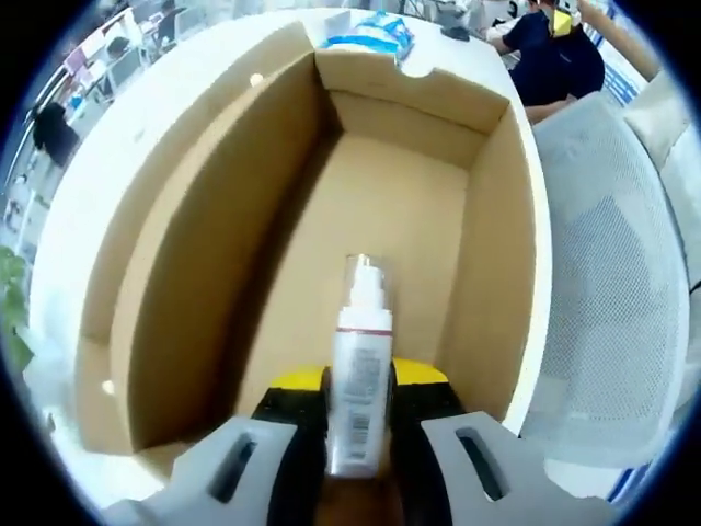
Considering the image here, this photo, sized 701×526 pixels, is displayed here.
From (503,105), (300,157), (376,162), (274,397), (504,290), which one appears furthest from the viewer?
(376,162)

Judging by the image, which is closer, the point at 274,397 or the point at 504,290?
the point at 274,397

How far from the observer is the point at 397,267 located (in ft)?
0.542

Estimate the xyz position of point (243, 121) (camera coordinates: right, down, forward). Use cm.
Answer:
(-6.2, -7.5, 9.6)

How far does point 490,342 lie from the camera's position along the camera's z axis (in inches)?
3.63

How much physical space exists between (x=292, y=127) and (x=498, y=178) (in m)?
0.149

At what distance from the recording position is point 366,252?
0.546 feet

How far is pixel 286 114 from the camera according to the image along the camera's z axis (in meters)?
0.130

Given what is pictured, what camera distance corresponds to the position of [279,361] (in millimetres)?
141

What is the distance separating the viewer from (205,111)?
178 mm

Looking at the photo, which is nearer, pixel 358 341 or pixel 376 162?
pixel 358 341

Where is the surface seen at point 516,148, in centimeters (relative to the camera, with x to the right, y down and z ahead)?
(9.6, -6.9, 10.5)

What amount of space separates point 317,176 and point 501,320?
16.9 cm

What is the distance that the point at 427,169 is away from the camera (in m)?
0.195

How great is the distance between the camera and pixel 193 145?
178 mm

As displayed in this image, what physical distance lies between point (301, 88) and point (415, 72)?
83 mm

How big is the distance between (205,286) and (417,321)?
0.138 m

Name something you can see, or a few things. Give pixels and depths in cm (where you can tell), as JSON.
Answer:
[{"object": "clear cap", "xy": [355, 283]}, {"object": "open brown cardboard shoe box", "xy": [197, 252], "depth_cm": 9.5}]
